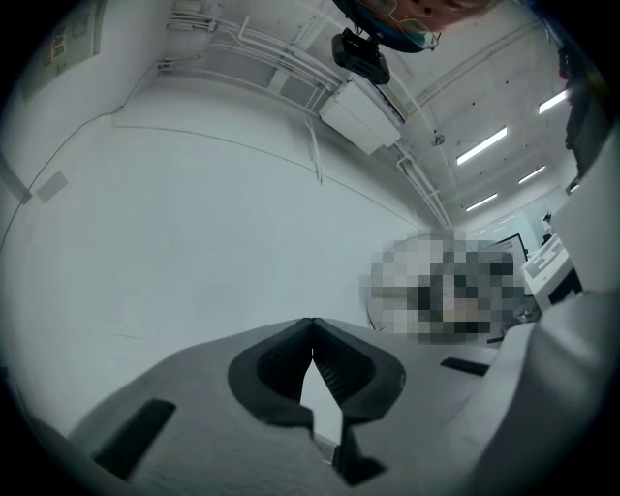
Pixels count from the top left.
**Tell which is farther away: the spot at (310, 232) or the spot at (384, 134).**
spot at (384, 134)

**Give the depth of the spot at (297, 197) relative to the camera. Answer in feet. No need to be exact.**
3

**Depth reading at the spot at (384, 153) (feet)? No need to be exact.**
9

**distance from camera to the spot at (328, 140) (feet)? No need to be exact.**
6

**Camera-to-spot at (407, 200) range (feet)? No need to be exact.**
10

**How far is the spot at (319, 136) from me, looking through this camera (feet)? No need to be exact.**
5

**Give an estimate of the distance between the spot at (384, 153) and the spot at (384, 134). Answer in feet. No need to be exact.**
4

